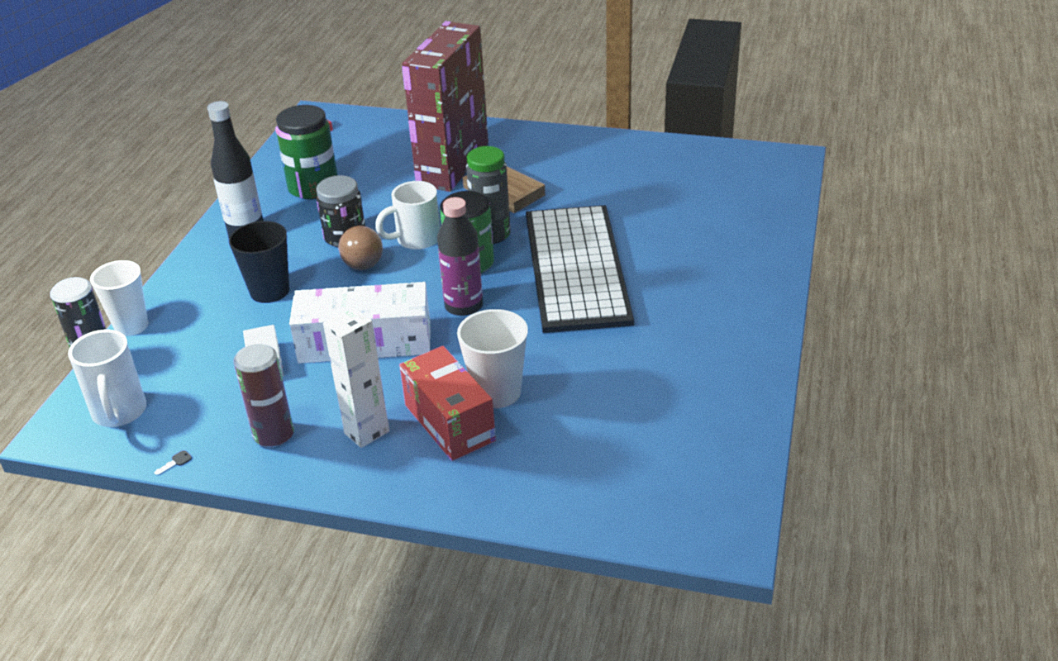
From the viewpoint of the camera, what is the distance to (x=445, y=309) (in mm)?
1712

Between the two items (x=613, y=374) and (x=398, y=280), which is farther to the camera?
(x=398, y=280)

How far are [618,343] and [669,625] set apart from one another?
76.3 centimetres

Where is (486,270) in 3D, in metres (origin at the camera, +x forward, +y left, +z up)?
(1.776, 0.064, 0.090)

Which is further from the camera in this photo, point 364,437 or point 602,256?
point 602,256

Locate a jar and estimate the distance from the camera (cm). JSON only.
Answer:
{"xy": [339, 207], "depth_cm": 179.5}

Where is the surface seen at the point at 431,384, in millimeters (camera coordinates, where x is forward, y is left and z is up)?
(1472, 121, -68)

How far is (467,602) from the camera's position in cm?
223.1

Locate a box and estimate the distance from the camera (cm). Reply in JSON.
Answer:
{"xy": [448, 402], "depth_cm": 144.4}

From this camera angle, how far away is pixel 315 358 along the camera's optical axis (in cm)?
162.5

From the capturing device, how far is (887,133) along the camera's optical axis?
11.629 feet

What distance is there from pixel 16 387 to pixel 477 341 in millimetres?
1684

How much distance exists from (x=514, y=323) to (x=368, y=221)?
0.47 meters

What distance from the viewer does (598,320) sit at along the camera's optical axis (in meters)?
1.66

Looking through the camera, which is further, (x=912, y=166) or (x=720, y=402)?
(x=912, y=166)

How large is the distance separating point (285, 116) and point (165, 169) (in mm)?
1789

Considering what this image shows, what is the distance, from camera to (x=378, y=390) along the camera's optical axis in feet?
4.80

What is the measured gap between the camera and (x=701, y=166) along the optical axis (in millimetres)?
1996

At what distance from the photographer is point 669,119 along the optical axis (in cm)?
286.6
